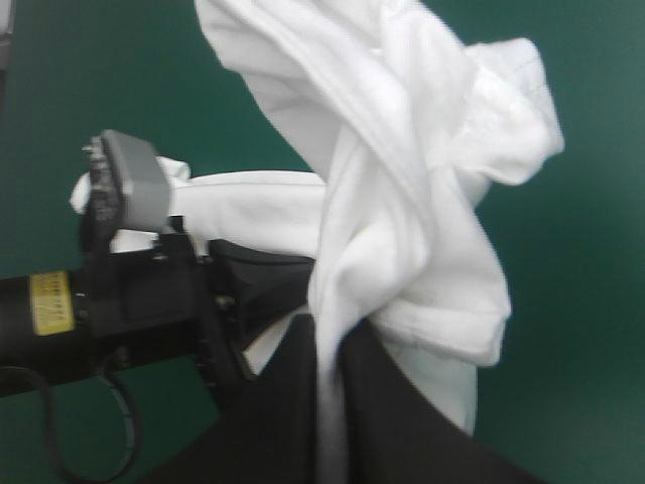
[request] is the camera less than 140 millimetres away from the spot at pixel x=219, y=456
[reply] Yep.
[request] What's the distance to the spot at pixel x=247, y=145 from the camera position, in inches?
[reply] 15.6
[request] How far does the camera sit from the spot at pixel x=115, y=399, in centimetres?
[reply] 46.6
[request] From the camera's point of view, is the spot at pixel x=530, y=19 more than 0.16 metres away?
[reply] Yep.
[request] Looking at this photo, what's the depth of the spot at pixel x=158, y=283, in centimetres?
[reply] 24.1
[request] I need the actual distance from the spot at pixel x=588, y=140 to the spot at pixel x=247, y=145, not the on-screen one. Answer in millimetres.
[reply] 242
